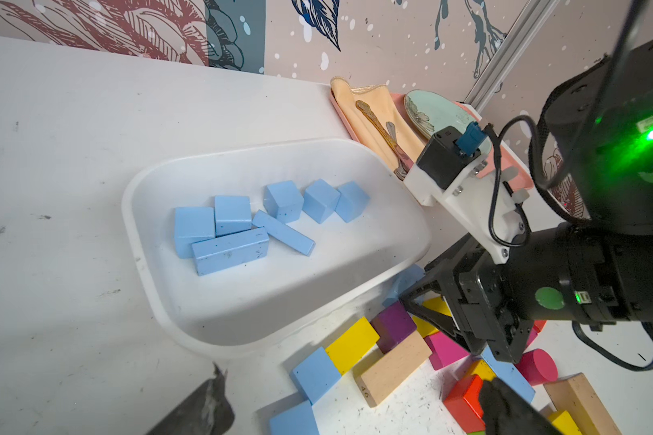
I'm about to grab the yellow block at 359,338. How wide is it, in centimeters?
2.5 centimeters
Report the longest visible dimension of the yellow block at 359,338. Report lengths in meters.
0.047 meters
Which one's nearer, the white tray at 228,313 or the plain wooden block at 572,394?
the white tray
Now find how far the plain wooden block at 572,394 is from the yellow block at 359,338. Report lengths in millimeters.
227 millimeters
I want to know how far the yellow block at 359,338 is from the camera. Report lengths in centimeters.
24.3 centimeters
